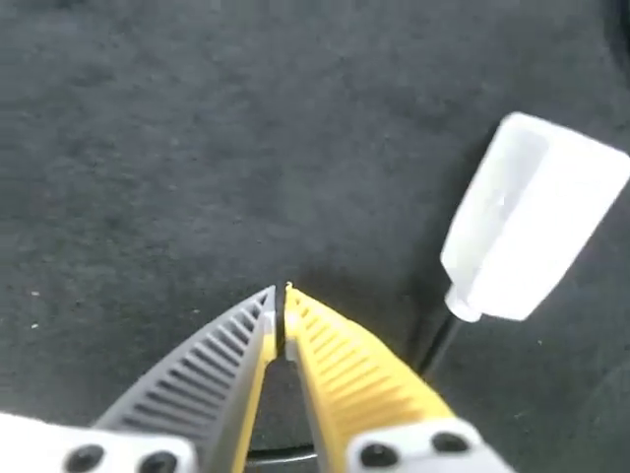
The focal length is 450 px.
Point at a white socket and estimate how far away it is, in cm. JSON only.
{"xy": [532, 232], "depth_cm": 10.8}
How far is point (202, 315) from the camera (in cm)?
15.0
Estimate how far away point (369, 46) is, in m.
0.117
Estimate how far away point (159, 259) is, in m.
0.141
